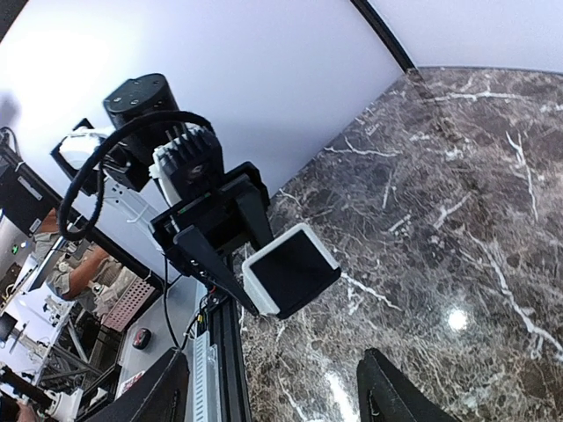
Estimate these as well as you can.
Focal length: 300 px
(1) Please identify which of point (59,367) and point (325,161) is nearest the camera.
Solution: Closer: point (325,161)
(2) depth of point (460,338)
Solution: About 23.3 centimeters.
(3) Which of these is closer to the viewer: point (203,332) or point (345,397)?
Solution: That's point (345,397).
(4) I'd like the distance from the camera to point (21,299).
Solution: It's 273.7 centimeters away.
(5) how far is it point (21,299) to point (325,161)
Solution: I'd say 401.9 centimeters.
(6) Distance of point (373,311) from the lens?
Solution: Point (373,311) sits about 33.7 centimeters away.
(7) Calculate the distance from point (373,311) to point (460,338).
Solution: The distance is about 11.9 centimeters.
